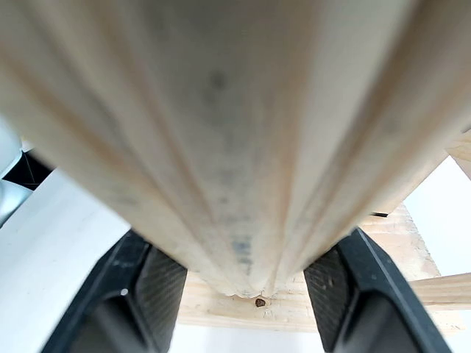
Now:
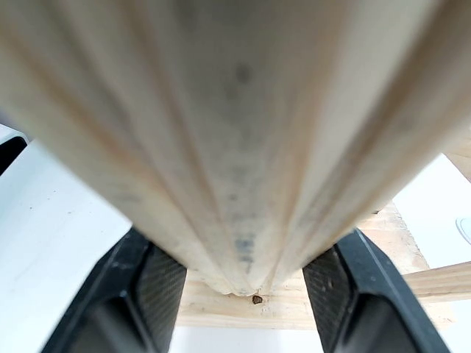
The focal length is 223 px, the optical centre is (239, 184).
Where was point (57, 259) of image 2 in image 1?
[113, 217]
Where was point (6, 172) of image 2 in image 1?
hidden
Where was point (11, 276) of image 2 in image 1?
[79, 225]
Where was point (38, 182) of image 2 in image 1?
hidden
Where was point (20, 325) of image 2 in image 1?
[82, 260]
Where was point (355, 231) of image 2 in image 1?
on the gripper
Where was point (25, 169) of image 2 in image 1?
hidden
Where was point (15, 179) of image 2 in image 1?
hidden
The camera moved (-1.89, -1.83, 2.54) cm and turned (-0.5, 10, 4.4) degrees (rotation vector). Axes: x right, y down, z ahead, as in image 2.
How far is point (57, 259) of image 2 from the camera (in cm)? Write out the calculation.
Match in image 1: (113, 217)
Lens distortion: small
With the camera's turn undone = (113, 217) rotated by (0.5, -10, -4.4) degrees = (59, 231)
Shift in y = 231 − 259 = -28 px
Pixels from centre = 231 − 184 = 47 px
Depth = (focal length × move down − pixels from centre × move ahead) ÷ shift = (223 × (-1.83) − 47 × 2.54) ÷ (-28) = (-408.09 − 119.38) ÷ (-28) = -527.47 ÷ (-28) = 18.8 cm
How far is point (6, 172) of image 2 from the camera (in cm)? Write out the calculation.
Match in image 1: hidden, so can't triangulate
Estimated depth ≈ 22.4 cm
